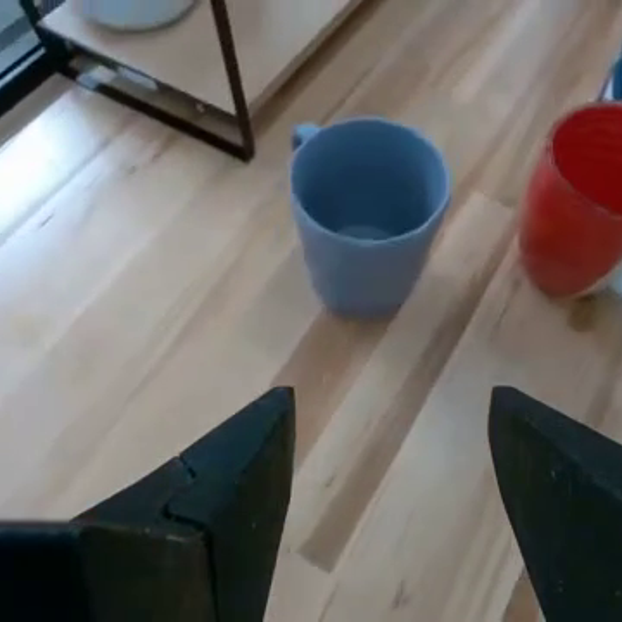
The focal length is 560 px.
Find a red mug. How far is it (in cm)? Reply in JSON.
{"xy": [619, 178], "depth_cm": 34.4}
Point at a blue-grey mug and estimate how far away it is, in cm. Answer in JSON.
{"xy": [370, 173], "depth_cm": 34.7}
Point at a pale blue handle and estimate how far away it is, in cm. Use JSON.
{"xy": [304, 130], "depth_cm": 33.6}
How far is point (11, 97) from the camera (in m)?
0.452
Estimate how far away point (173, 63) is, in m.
0.416
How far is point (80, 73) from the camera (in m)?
0.476
